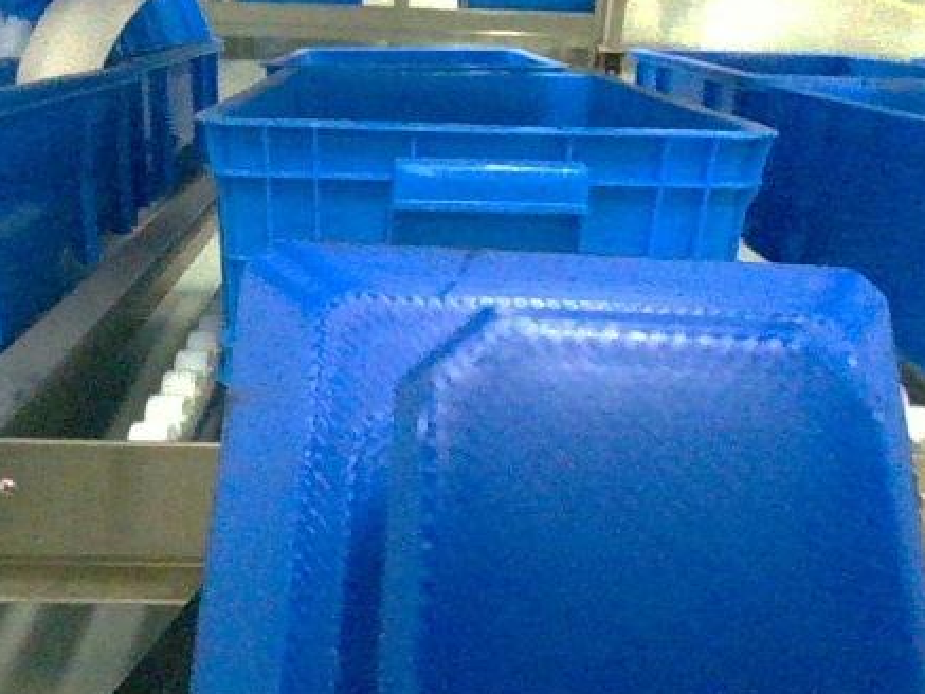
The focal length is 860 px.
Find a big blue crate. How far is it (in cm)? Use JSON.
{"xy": [545, 161], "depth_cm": 45.8}
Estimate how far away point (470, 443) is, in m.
0.07
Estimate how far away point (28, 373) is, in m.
0.50
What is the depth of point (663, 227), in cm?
48.2
